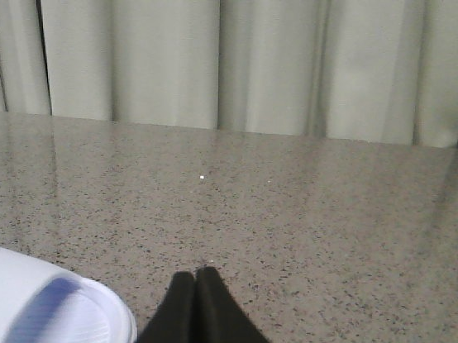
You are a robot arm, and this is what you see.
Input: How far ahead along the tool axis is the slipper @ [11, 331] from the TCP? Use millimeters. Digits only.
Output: 40
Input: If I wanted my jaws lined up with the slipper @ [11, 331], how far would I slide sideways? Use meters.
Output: left by 0.076
